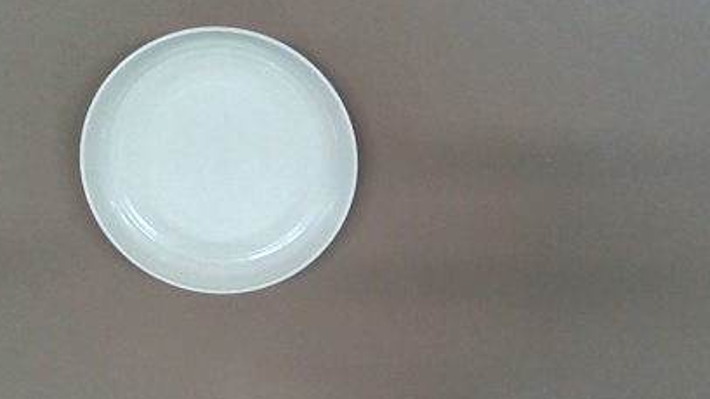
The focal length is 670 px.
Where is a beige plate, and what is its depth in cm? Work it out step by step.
Location: (219, 160)
Endpoints: (80, 161), (358, 161)
Size in pixels = 358 - 80 = 278 px
True size ≈ 19.9 cm
Depth = focal length · true size / size in pixels = 670 · 19.9 / 278 = 48.0 cm
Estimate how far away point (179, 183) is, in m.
0.505
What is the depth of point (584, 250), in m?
0.554
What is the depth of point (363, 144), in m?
0.509
